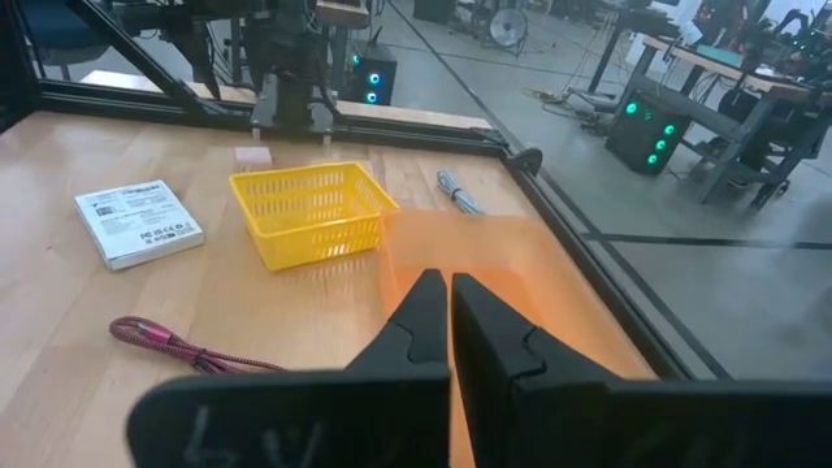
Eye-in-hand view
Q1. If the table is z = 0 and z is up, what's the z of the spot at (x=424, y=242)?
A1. 2.8 cm.

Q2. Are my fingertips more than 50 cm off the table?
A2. No.

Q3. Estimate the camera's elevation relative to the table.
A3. 29.8 cm.

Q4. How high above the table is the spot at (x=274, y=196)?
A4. 2.9 cm.

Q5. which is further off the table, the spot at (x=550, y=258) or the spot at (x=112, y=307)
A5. The spot at (x=550, y=258).

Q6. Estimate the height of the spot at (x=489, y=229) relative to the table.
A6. 4.9 cm.

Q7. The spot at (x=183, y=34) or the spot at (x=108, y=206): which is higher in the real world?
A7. The spot at (x=183, y=34).

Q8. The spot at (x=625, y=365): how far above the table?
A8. 4.9 cm.

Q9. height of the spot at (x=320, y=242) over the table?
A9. 3.3 cm.

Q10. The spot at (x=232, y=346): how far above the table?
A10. 0.0 cm.

